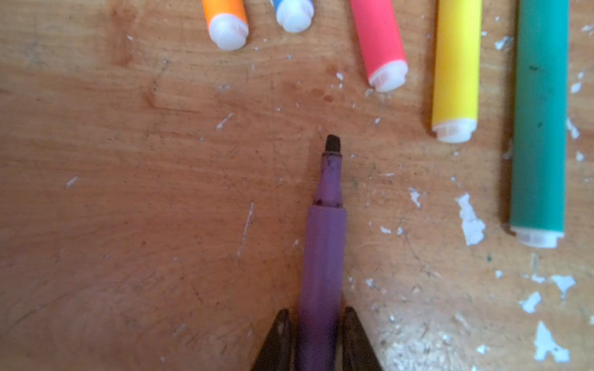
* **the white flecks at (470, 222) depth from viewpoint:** 9.7 cm
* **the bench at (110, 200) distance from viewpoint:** 10.4 cm
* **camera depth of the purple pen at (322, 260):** 8.5 cm
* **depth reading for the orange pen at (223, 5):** 9.2 cm
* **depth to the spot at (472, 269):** 9.6 cm
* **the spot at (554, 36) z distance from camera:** 8.7 cm
